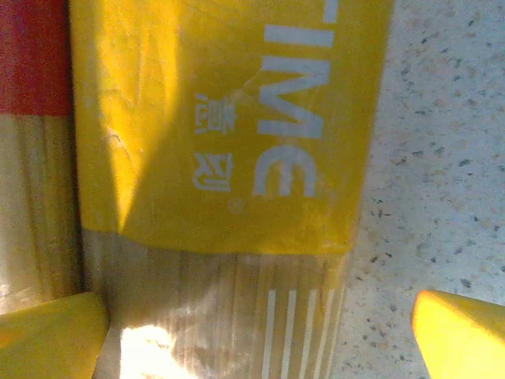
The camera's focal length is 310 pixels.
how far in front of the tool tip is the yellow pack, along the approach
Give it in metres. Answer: around 0.01 m
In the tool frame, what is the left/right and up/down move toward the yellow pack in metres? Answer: left by 0.01 m; up by 0.06 m
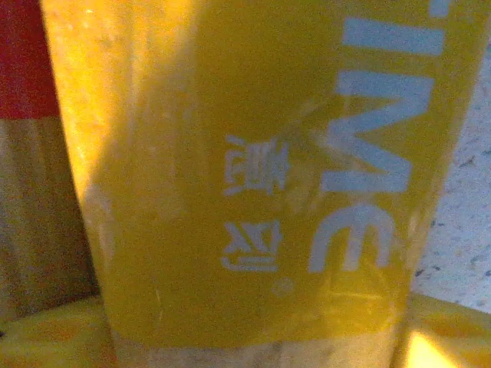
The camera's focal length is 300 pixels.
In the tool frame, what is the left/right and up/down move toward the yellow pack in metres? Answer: right by 0.00 m; up by 0.06 m
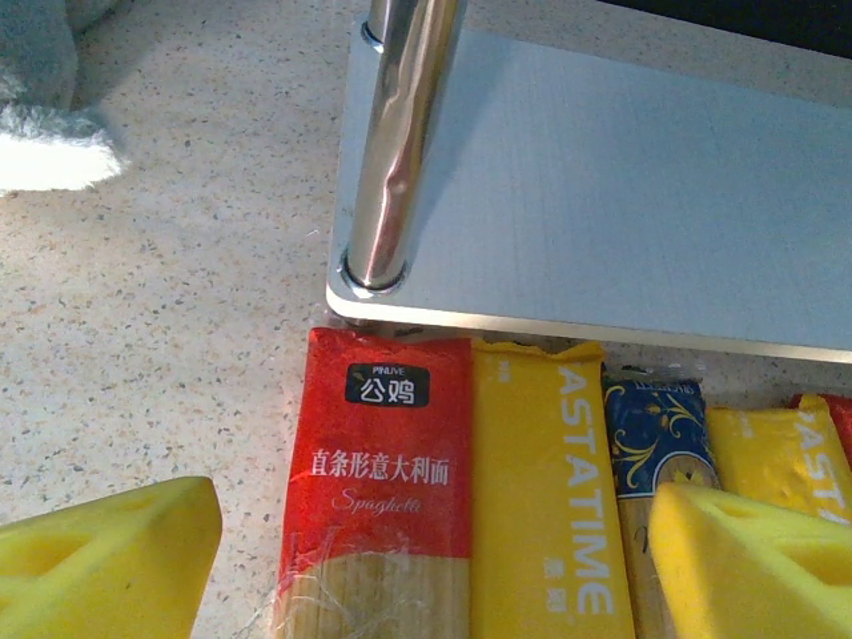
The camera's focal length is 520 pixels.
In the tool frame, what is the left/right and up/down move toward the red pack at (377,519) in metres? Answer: left by 0.02 m; down by 0.11 m
